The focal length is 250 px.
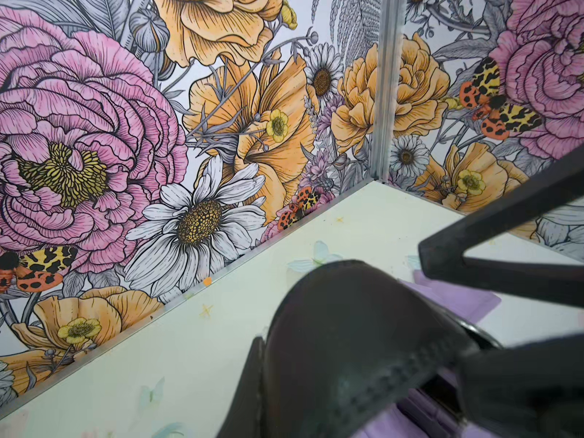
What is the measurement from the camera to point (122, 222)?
40.5cm

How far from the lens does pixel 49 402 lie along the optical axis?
38.4cm

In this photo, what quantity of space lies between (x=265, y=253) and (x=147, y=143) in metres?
0.334

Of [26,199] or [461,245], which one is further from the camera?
[26,199]

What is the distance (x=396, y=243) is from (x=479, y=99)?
335 millimetres

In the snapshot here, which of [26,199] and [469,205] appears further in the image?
[469,205]

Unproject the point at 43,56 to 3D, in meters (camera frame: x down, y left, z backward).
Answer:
(-0.190, 0.310, -0.276)

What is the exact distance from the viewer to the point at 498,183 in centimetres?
59.7

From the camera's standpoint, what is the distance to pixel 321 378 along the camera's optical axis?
0.053 m

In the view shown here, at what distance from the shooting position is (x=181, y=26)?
35.5cm

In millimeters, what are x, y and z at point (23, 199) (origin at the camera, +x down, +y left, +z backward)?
(-26, 375, -312)

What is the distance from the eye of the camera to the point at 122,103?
343 millimetres

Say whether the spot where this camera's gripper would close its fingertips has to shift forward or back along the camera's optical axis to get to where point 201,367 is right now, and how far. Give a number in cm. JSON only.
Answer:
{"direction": "forward", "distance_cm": 31.4}

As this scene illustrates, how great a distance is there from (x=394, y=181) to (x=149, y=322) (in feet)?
2.529

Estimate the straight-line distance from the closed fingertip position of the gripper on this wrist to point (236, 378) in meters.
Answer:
0.361

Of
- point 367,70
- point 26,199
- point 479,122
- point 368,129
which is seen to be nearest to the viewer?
point 26,199

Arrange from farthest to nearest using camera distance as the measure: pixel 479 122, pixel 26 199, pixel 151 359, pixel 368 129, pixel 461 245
pixel 368 129 → pixel 479 122 → pixel 151 359 → pixel 26 199 → pixel 461 245

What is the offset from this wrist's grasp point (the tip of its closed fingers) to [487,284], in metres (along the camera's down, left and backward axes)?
(-0.024, -0.084, -0.007)

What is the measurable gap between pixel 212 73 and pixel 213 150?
0.403ft

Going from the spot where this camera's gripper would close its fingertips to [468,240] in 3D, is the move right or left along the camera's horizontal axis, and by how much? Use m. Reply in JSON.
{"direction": "right", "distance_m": 0.074}

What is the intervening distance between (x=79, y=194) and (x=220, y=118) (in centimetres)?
25.6

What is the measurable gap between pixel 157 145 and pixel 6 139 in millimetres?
178

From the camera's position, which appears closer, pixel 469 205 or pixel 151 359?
pixel 151 359

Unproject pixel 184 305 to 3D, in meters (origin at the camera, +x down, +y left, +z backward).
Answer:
(0.170, 0.228, -0.505)

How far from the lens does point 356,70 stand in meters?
0.613

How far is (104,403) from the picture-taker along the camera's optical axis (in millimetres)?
380

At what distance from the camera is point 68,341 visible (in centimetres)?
42.6
